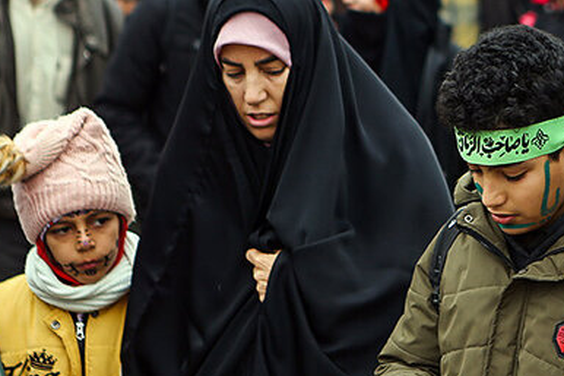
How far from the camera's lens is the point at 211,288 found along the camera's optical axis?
3.59 meters

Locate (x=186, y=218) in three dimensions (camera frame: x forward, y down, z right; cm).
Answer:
(361, 8, -26)

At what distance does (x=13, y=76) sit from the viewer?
601 centimetres

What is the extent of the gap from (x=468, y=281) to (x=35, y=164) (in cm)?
136

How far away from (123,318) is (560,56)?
4.81ft

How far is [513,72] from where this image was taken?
9.46 feet

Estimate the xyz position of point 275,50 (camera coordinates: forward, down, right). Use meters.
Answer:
(3.53, -0.36, -0.02)

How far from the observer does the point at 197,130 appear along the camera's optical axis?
364 centimetres

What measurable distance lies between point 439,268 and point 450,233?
0.09m

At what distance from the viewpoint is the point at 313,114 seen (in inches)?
137

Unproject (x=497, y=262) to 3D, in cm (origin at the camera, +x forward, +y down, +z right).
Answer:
(295, 17, 48)

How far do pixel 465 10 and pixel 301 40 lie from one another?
421cm

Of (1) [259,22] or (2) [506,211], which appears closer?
(2) [506,211]

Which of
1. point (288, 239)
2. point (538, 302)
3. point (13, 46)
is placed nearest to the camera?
point (538, 302)

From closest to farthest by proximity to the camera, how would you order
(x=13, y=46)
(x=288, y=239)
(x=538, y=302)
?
(x=538, y=302)
(x=288, y=239)
(x=13, y=46)

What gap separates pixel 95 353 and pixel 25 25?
2.85 meters

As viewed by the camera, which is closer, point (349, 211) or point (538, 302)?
point (538, 302)

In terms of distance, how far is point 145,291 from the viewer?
3.56 meters

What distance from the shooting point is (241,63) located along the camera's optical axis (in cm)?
357

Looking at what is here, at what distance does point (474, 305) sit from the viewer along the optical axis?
9.62 ft

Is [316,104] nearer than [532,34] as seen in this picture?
No

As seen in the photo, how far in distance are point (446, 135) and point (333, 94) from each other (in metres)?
2.22

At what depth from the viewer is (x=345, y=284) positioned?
11.1 ft
